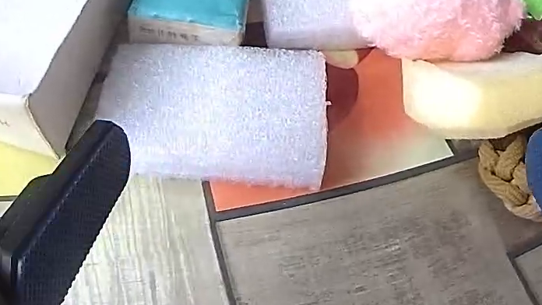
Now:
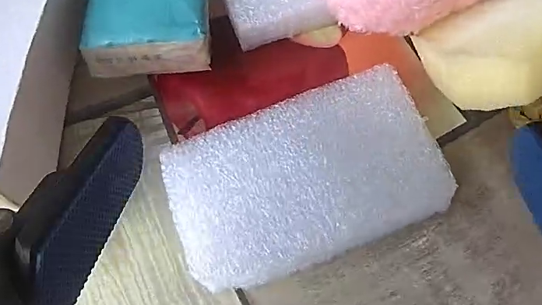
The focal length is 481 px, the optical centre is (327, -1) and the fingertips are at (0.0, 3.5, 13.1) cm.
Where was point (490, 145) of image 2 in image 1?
[473, 179]
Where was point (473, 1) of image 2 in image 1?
[469, 57]
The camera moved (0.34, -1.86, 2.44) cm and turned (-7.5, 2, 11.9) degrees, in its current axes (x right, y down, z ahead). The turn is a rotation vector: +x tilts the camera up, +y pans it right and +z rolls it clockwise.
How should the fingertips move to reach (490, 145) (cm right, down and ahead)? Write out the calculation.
Match in image 1: (473, 179)
Lens distortion: large, but it has little effect on this depth
Corrected for the turn = (473, 179) rotated by (7.5, -2, -11.9) degrees = (476, 79)
Shift in y = 79 - 145 = -66 px
Pixels from centre = 79 - (-1) = 80 px
Depth = (focal length × move down - pixels from centre × move ahead) / shift = (481 × (-1.86) - 80 × 2.44) / (-66) = (-894.66 - 195.2) / (-66) = -1089.86 / (-66) = 16.5 cm
Right of the camera ≈ 6.1 cm
Down from the camera ≈ 5.4 cm
From the fingertips = (right, down, depth) - fingertips = (6.1, 5.4, 16.5) - (0.0, 3.5, 13.1) = (6.1, 1.9, 3.4) cm
Would closing now pinch that exact spot? no
